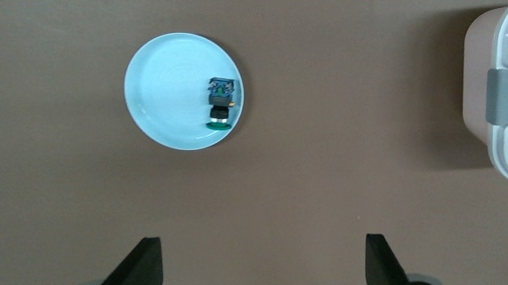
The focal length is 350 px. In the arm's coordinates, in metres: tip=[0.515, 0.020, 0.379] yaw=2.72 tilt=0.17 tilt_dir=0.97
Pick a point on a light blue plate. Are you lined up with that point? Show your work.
Light blue plate: at (171, 71)
Going straight down, the gripper lands at: (288, 89)
Gap right in the image ≈ -0.182 m
Gap up in the image ≈ 0.031 m
Image right, in the arm's axes = (cos(yaw), sin(yaw)) = (cos(2.72), sin(2.72)) = (-0.912, 0.409)
Image up, in the arm's axes = (-sin(yaw), cos(yaw)) = (-0.409, -0.912)
Move = gap right × image right + gap up × image up = -0.182 × (-0.912, 0.409) + 0.031 × (-0.409, -0.912) = (0.153, -0.103) m
New position = tip + move = (0.515, 0.020) + (0.153, -0.103) = (0.668, -0.083) m
Distance to move = √(0.153² + (-0.103)²) = 0.184 m
Lined up (within 0.02 m)? 0.184 ≥ 0.02, so no
